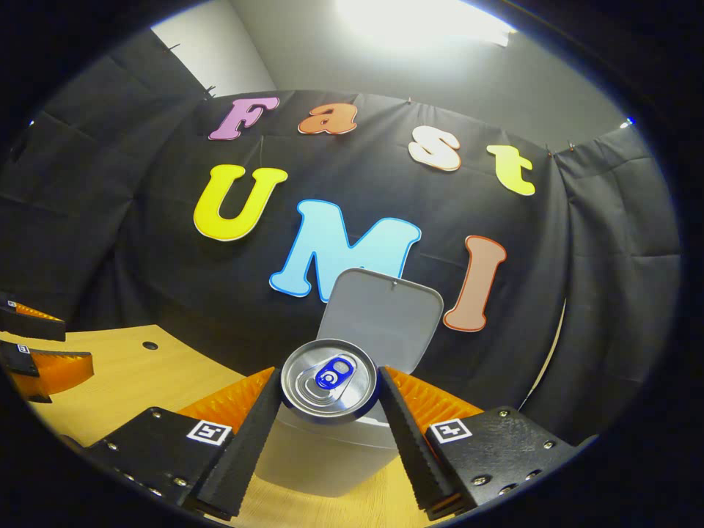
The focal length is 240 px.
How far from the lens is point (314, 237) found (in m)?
0.617

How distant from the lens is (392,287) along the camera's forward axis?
376 mm

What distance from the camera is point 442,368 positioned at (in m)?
0.572

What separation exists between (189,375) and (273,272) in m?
0.436

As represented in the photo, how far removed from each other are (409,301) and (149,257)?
865mm

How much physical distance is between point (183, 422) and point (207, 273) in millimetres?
687

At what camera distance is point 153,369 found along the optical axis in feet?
1.284

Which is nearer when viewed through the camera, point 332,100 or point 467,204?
point 467,204

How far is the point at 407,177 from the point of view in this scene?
0.652 m

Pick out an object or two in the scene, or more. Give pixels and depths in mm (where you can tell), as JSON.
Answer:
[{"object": "bin", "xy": [326, 458]}, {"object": "can", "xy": [329, 378], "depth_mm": 122}]

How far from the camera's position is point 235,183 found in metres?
0.667

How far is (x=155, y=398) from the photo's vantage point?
0.943 feet

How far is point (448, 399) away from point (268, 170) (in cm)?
78.0

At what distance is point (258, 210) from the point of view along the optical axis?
0.639m

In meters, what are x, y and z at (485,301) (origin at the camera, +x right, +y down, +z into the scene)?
(0.389, 0.117, 0.590)

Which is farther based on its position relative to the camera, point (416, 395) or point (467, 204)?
point (467, 204)

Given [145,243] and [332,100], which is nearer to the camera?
[145,243]

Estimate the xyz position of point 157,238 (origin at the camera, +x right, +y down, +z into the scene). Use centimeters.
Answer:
(-69.8, -11.3, 62.0)
